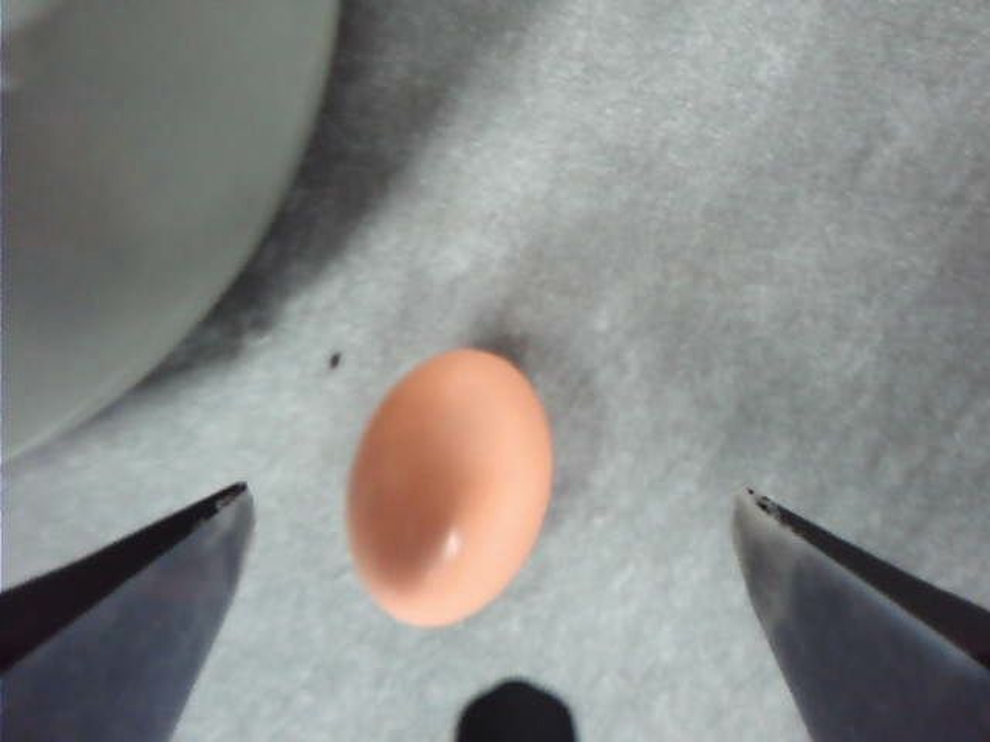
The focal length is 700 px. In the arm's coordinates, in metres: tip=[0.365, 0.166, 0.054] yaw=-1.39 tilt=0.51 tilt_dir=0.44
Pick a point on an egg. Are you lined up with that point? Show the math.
Egg: at (450, 487)
Where the gripper would land: (510, 501)
Error right in the image ≈ -0.012 m
Error up in the image ≈ 0.002 m
Image right, in the arm's axes = (cos(yaw), sin(yaw)) = (cos(-1.39), sin(-1.39)) = (0.180, -0.984)
Image up, in the arm's axes = (-sin(yaw), cos(yaw)) = (0.984, 0.180)
Move = error right · image right + error up · image up = -0.012 · (0.180, -0.984) + 0.002 · (0.984, 0.180) = (0.000, 0.012) m
Goal = tip + move = (0.365, 0.166) + (0.000, 0.012) = (0.365, 0.178) m
Distance to move = √(0.000² + 0.012²) = 0.012 m
Lined up (within 0.02 m)? 0.012 < 0.02, so yes
